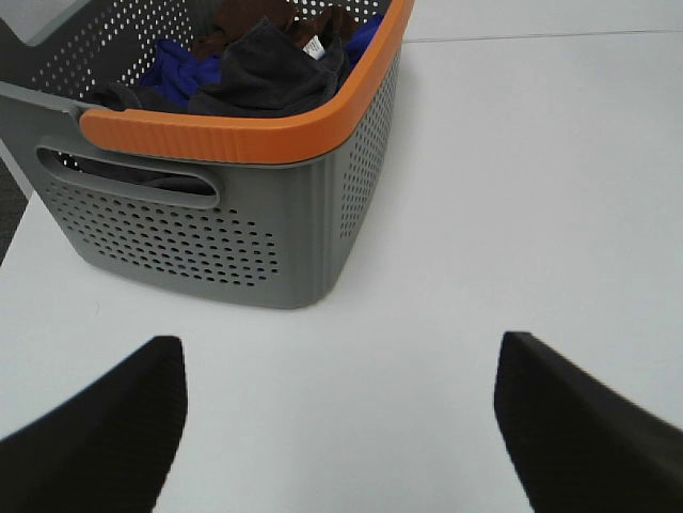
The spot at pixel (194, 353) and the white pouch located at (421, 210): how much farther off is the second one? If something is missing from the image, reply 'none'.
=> none
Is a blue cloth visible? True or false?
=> true
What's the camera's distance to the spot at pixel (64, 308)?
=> approx. 0.426 m
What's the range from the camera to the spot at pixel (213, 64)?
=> approx. 0.535 m
